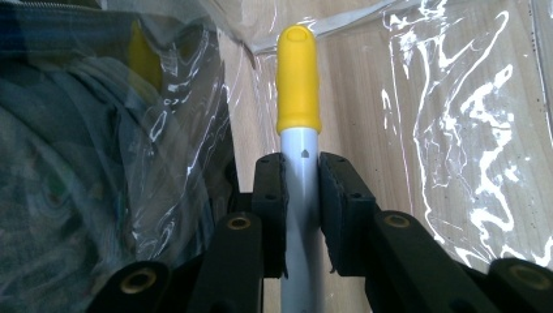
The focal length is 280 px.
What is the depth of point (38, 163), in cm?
21.5
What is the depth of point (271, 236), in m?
0.076
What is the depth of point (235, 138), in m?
0.224
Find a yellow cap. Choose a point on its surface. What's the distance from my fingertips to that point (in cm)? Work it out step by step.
Where the fingertips would meet: pixel (298, 172), depth ≈ 11.2 cm
Yellow cap: pixel (299, 124), depth ≈ 10.7 cm
Ahead = object depth - fingertip depth = 10.7 - 11.2 = -0.5 cm
Right of the fingertips ≈ 0.0 cm
Down from the fingertips ≈ -1.8 cm
Total distance = √(ahead² + right² + down²) = √((-0.5)² + 0.0² + (-1.8)²) = 1.9 cm
